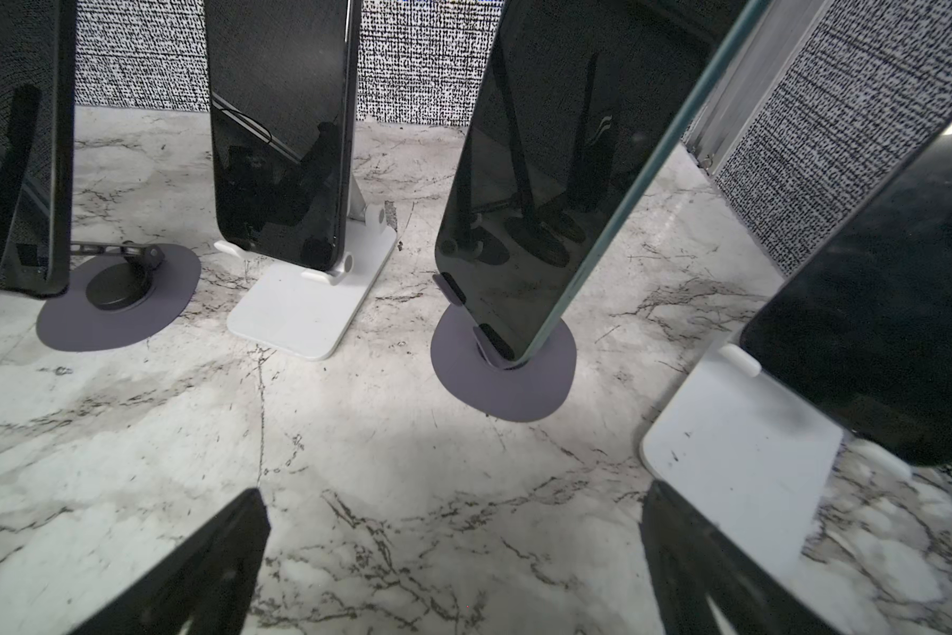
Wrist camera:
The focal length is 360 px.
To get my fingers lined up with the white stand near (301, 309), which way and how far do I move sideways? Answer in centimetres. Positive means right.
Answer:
-8.0
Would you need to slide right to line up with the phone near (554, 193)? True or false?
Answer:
True
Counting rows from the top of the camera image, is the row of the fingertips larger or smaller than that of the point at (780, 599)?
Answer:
Smaller
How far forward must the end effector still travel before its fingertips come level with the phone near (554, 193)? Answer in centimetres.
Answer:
5.4
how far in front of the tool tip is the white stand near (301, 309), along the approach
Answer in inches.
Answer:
4.9
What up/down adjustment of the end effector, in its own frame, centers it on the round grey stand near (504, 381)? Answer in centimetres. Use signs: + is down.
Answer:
3.5
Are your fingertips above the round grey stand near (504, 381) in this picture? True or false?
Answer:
False
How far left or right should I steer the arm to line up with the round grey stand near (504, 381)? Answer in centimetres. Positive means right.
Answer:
3.6
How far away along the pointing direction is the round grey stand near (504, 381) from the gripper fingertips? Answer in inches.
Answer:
3.7
